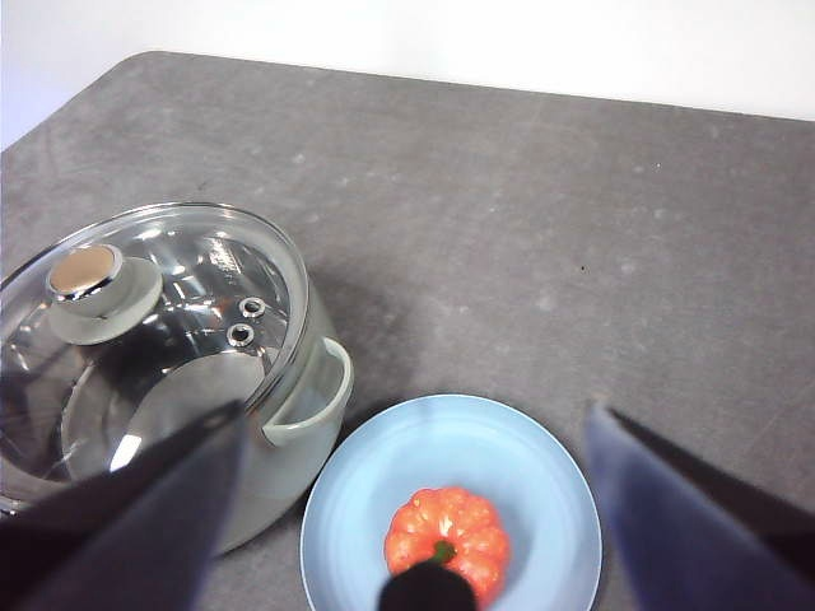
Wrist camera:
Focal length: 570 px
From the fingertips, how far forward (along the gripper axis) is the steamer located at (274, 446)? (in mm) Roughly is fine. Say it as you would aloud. one hundred eighty-one millimetres
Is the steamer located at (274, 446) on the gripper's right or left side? left
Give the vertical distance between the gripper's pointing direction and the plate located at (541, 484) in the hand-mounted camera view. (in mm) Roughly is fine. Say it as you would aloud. down: one hundred ninety-nine millimetres
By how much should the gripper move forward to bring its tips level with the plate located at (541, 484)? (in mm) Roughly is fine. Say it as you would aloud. two hundred twenty-four millimetres
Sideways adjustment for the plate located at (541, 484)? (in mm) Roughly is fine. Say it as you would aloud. right: ninety millimetres
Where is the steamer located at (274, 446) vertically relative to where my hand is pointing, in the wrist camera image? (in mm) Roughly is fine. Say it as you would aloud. down: one hundred thirty-six millimetres
